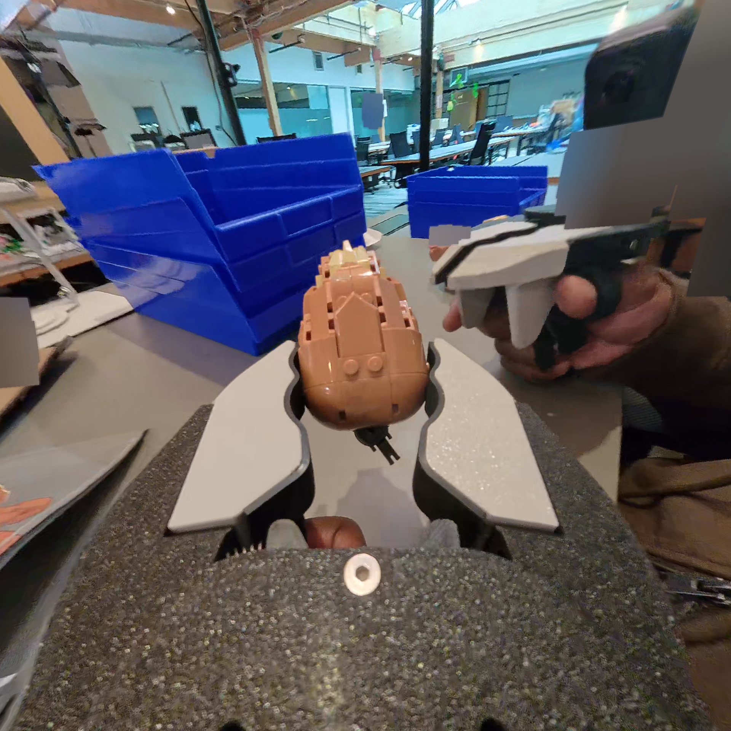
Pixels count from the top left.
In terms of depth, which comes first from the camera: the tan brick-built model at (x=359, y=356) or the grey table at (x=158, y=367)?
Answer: the tan brick-built model
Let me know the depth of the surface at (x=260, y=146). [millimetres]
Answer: ~411 mm
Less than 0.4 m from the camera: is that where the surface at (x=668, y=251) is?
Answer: no
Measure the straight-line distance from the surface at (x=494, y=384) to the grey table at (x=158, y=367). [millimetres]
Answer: ~341 mm
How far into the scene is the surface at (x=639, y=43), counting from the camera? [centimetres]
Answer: ~14.9 cm
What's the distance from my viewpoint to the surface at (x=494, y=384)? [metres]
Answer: ~0.099 m
